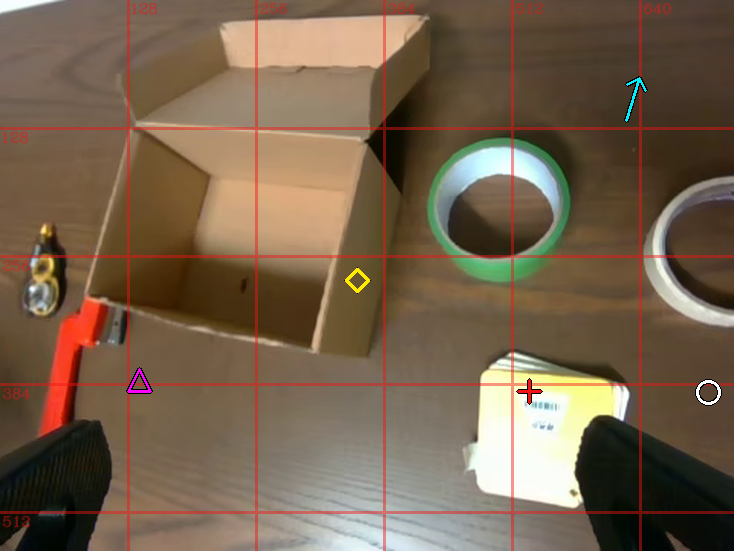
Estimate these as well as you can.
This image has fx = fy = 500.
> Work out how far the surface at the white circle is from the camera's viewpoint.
around 0.314 metres
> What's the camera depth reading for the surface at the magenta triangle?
around 0.437 metres
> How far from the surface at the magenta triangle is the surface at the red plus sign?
around 0.330 metres
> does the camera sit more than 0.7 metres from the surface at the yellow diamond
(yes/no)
no
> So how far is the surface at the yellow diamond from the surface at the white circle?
around 0.227 metres
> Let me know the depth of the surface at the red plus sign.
around 0.327 metres
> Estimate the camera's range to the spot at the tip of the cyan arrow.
around 0.360 metres
